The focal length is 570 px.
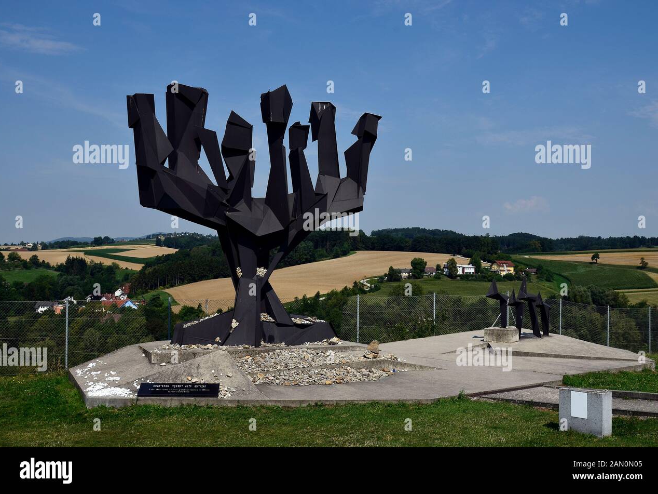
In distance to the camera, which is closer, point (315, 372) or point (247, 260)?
point (315, 372)

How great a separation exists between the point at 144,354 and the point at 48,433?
5952 mm

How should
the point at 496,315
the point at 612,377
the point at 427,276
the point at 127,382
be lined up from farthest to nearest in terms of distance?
the point at 427,276, the point at 496,315, the point at 612,377, the point at 127,382

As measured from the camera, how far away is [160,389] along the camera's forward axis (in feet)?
32.1

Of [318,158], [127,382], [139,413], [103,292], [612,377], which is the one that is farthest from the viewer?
[103,292]

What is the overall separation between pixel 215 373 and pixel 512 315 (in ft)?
54.8

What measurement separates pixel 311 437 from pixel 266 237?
7.78 metres

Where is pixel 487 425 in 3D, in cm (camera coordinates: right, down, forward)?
(229, 257, 819)

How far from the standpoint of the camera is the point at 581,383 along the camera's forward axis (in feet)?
38.4

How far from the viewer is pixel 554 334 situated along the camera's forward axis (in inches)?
756

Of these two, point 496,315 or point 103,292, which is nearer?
point 496,315

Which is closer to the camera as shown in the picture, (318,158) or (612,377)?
(612,377)

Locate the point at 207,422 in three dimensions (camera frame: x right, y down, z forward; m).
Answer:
(-1.79, 2.58, 8.40)

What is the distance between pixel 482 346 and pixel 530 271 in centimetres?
3553

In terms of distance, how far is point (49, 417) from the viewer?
9.13m

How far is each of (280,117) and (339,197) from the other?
2679 millimetres

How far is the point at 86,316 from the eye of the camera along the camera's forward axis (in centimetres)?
1522

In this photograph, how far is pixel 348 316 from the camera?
18904mm

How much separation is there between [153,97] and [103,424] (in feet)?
25.5

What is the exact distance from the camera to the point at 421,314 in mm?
21566

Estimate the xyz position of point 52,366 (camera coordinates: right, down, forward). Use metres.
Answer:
(-6.91, 2.98, 14.20)

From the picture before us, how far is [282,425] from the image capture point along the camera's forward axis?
8229 mm

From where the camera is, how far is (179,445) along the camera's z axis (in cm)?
707
